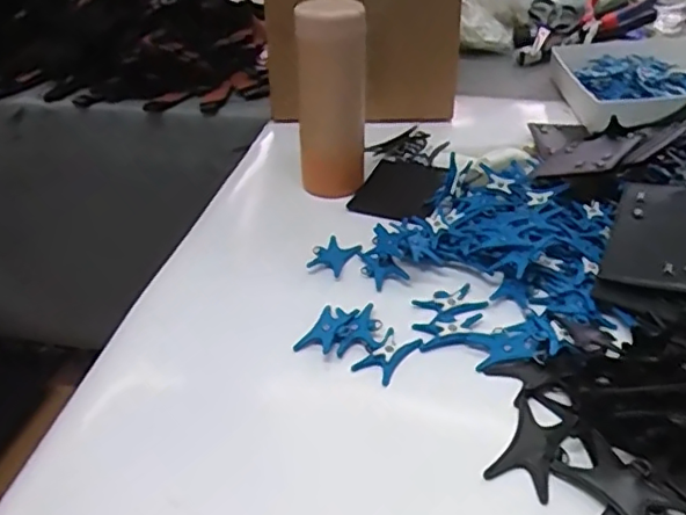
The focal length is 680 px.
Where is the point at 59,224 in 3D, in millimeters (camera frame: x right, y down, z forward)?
(-447, -52, 1060)

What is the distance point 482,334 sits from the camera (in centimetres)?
47.8

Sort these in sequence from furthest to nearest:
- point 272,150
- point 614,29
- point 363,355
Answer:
1. point 614,29
2. point 272,150
3. point 363,355

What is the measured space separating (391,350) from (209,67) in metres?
0.659

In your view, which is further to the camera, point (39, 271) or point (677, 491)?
point (39, 271)

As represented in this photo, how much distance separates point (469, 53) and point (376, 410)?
749mm

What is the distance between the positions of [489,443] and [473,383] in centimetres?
5.2

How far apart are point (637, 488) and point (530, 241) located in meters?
0.218

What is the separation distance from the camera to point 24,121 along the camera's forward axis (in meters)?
0.913

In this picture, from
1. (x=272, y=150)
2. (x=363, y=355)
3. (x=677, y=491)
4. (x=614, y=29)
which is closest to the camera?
(x=677, y=491)

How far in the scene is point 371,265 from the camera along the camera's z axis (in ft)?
1.806

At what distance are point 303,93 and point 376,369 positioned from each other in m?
0.279

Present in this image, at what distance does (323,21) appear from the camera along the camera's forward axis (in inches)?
22.80

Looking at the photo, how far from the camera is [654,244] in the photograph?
0.507 m

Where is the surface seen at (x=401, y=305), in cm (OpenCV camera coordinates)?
(4.4, 3.7, 51.4)

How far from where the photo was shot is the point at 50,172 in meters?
0.982

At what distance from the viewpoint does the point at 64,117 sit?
0.906 m

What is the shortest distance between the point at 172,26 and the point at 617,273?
70.5 cm

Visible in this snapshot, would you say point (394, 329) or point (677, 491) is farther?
point (394, 329)

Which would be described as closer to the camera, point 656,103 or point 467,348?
point 467,348

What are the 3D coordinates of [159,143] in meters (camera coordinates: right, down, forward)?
(-0.247, -0.153, 0.905)

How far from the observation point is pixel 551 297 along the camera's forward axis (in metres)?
0.507

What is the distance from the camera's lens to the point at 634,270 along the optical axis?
1.628 feet
